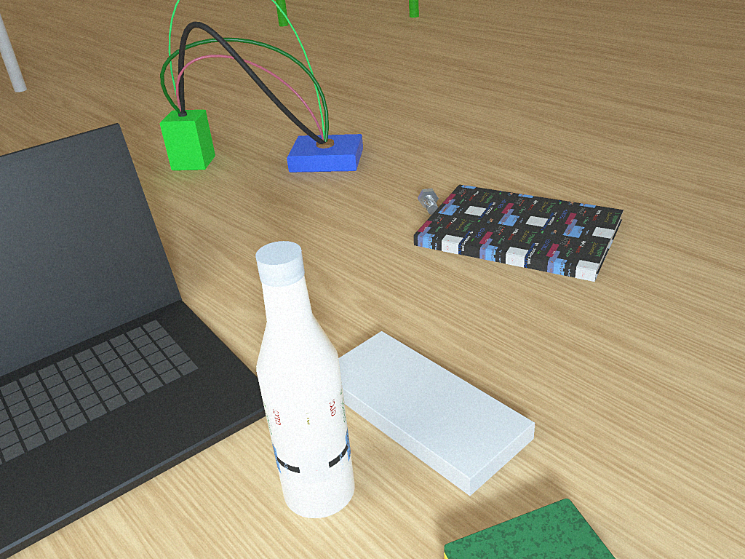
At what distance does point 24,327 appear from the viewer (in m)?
0.71

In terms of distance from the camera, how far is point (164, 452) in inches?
23.73

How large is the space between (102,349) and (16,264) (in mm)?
122

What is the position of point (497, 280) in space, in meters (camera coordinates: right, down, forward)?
(0.148, 0.001, 0.811)

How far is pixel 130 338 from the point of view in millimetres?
746

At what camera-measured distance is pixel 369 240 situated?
2.991 ft

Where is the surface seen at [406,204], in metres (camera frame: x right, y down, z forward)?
(0.049, -0.108, 0.990)

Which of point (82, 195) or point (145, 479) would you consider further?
point (82, 195)

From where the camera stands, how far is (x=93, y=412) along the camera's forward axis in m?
0.65

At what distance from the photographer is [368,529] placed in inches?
21.07

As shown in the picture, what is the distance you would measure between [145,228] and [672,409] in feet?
1.88

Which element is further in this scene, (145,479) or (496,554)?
(145,479)

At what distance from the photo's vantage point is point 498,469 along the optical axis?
573 mm

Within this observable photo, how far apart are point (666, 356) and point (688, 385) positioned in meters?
0.04

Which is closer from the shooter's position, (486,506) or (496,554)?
(496,554)

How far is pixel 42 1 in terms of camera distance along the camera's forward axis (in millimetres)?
2605

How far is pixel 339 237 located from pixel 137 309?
28.2cm
